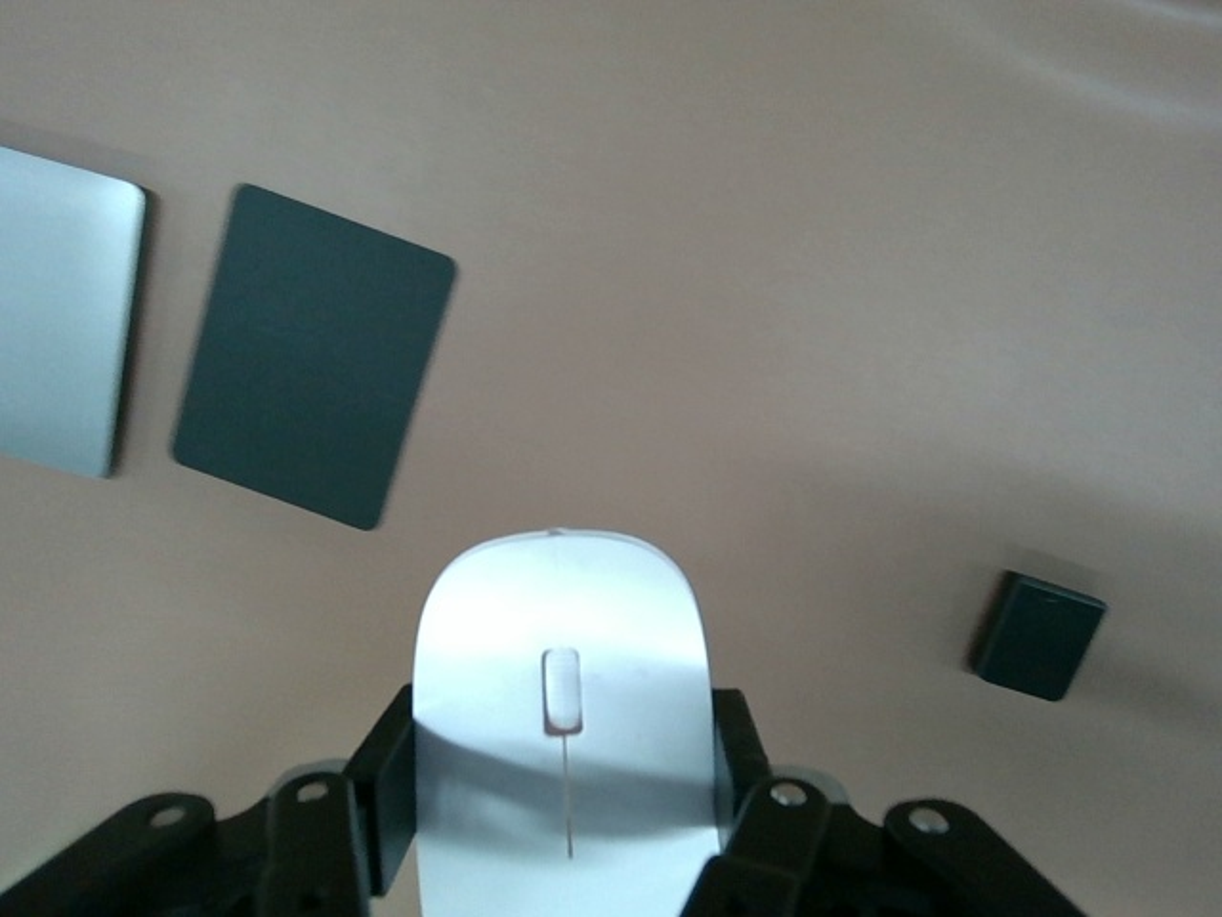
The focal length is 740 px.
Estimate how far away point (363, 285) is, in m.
0.513
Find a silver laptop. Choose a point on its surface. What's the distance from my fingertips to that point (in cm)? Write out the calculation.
Where the fingertips would meet: pixel (570, 746), depth ≈ 16.4 cm
Silver laptop: pixel (69, 220), depth ≈ 50.0 cm
Ahead = object depth − fingertip depth = 50.0 − 16.4 = 33.6 cm
Right of the fingertips ≈ -36.3 cm
Down from the fingertips ≈ -23.0 cm
Distance = √(ahead² + right² + down²) = √(33.6² + (-36.3)² + (-23.0)²) = 54.5 cm
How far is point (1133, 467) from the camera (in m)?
0.533
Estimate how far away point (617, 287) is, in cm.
51.3
